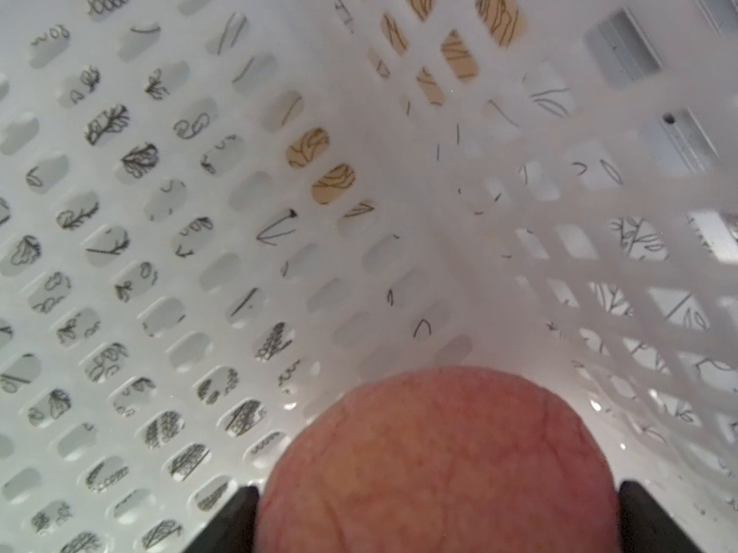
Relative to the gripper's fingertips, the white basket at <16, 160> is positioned 91 mm to the left, 50 mm up and 41 mm forward.
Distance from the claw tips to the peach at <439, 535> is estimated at 21 mm.
